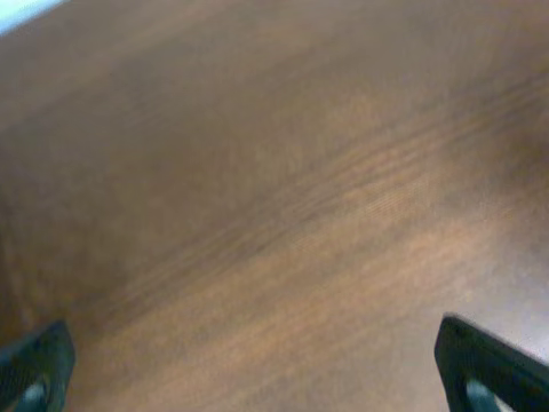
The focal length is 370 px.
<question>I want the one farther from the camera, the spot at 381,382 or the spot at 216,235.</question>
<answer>My answer is the spot at 216,235.</answer>
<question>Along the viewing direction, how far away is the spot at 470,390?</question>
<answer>Approximately 0.085 metres.</answer>
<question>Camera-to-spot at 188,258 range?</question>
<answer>It's roughly 0.336 metres from the lens.</answer>
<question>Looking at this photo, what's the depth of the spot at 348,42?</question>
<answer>Depth: 0.381 metres.</answer>
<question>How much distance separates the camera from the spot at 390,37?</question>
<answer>The camera is 0.376 metres from the spot at 390,37.</answer>
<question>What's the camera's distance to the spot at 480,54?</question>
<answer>Around 0.358 metres.</answer>
